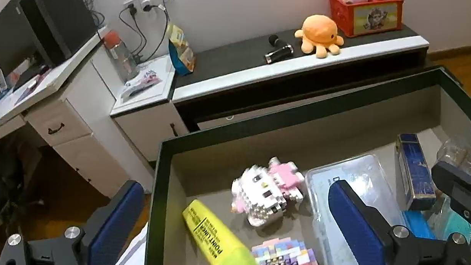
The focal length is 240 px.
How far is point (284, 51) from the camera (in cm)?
90.3
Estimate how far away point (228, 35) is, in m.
1.134
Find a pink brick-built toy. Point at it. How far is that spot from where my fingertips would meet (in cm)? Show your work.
Where the fingertips would meet: pixel (233, 177), depth ≈ 13.1 cm
Pink brick-built toy: pixel (262, 192), depth ≈ 16.7 cm
Ahead = object depth - fingertip depth = 16.7 - 13.1 = 3.6 cm
Right of the fingertips ≈ 2.1 cm
Down from the fingertips ≈ 2.2 cm
Distance = √(ahead² + right² + down²) = √(3.6² + 2.1² + 2.2²) = 4.7 cm
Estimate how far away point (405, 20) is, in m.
1.059
